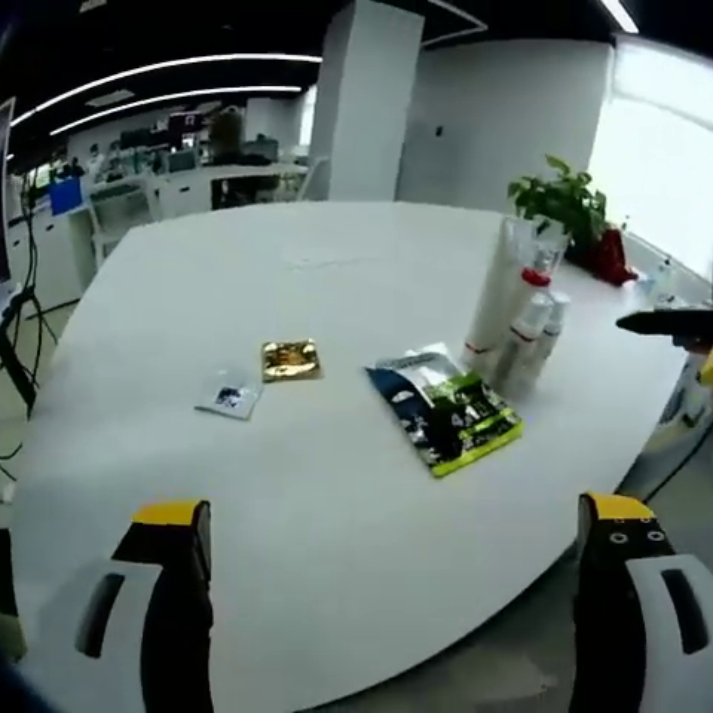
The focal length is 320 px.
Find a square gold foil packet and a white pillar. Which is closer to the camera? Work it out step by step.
Square gold foil packet: at (285, 360), depth ~ 34.7 cm
White pillar: at (342, 115), depth ~ 217.1 cm
Depths: 34.7 < 217.1
Answer: square gold foil packet
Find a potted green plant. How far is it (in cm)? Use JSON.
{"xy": [563, 199], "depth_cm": 81.0}
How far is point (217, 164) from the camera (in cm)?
277.4
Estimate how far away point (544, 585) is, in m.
0.177
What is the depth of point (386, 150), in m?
2.617
